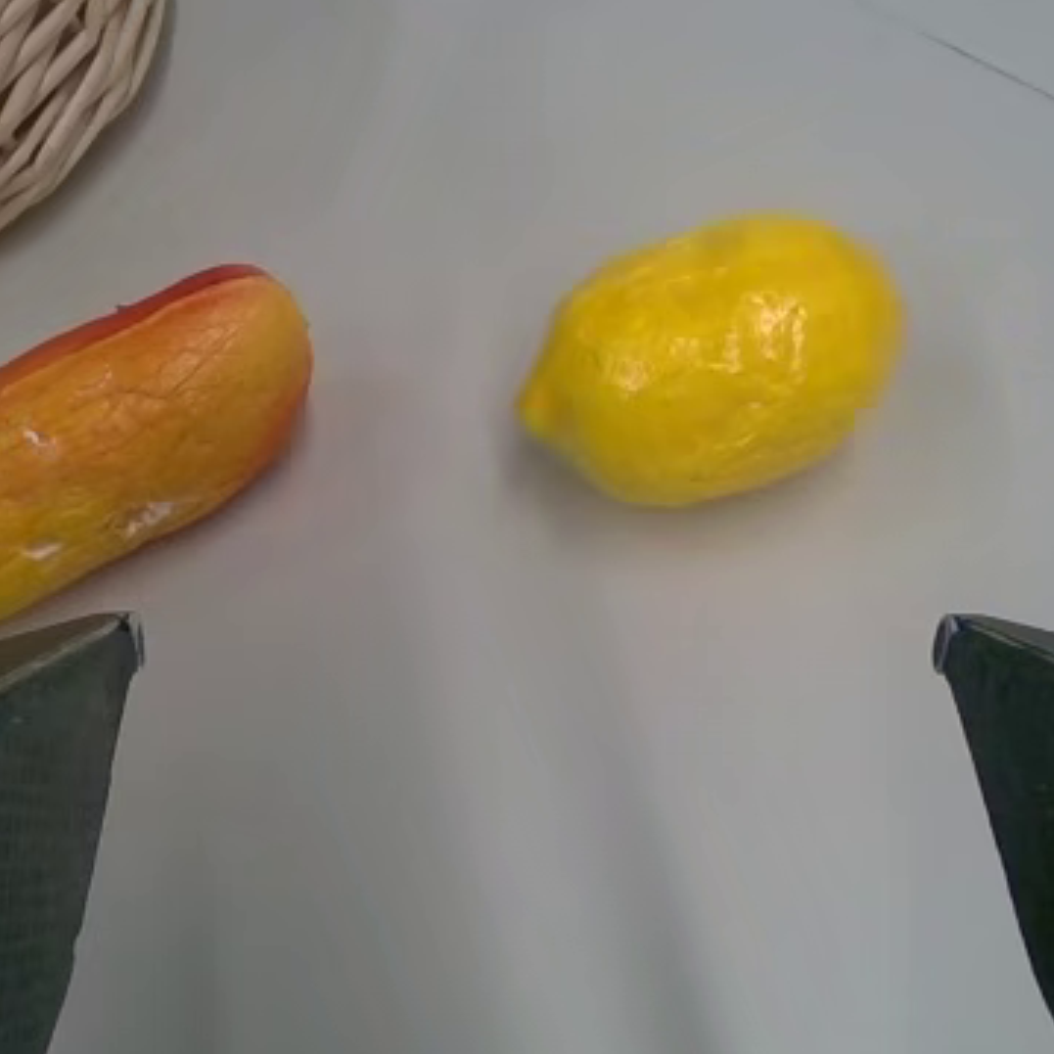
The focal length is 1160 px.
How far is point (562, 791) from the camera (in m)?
0.22
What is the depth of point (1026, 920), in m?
0.09
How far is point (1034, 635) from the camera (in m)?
0.09
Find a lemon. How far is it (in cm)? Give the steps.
Location: (714, 359)
Endpoints: (526, 429), (900, 298)
Size in the image = sqrt((900 - 526)^2 + (429 - 298)^2) = 396 px
True size ≈ 7.6 cm
Depth = focal length * true size / size in the image = 1160 * 7.6 / 396 = 22.3 cm
